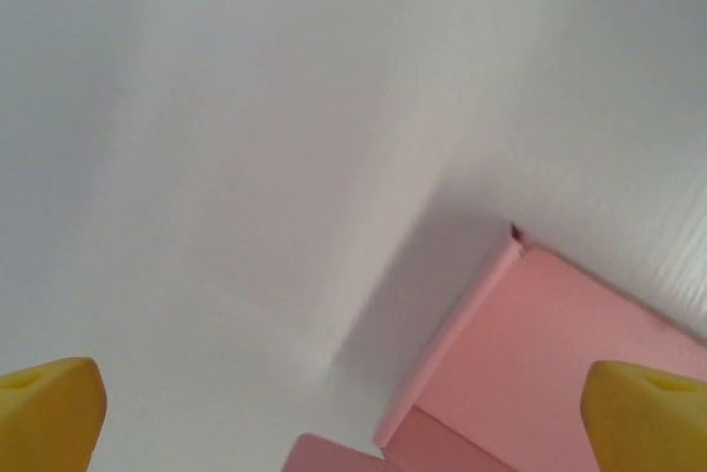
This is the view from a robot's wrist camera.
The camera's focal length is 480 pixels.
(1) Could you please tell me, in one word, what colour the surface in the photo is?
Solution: White
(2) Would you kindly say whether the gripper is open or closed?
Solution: The gripper is open, with its two fingers well apart.
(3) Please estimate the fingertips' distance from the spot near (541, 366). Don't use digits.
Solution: Fifteen centimetres
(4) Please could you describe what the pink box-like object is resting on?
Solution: The pink box-like object is resting on a pale, whitish surface.
